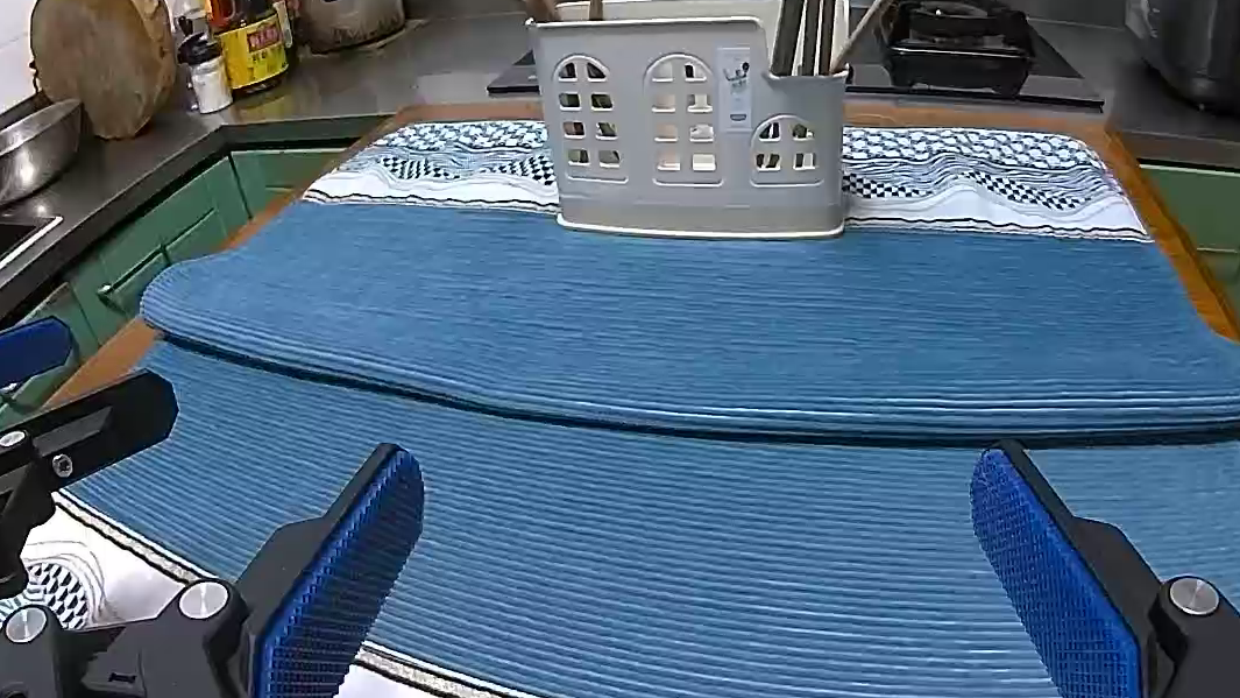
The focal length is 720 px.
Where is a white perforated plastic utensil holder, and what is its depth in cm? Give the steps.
Position in the image: (671, 131)
Edges: (545, 117), (842, 117)
Size in the image = 842 - 545 = 297 px
Physical size ~ 18.5 cm
Depth = focal length * physical size / size in the image = 720 * 18.5 / 297 = 44.8 cm
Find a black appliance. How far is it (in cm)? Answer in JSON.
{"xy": [1233, 20], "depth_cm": 63.0}
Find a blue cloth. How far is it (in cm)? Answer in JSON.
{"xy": [916, 336], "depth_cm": 36.1}
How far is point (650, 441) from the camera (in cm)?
32.2
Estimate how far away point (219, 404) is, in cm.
34.9
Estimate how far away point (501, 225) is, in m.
0.495
